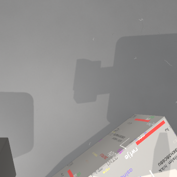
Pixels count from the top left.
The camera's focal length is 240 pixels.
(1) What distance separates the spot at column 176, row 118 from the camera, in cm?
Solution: Approximately 20.9 cm.
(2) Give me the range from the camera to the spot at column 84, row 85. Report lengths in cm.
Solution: It's about 19.3 cm away.
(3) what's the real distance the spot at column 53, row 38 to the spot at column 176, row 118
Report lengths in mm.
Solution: Straight line: 126 mm.
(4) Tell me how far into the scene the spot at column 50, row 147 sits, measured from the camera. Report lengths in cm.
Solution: 18.4 cm, roughly.
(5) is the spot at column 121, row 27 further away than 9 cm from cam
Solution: Yes
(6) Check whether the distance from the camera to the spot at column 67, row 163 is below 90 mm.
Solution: No
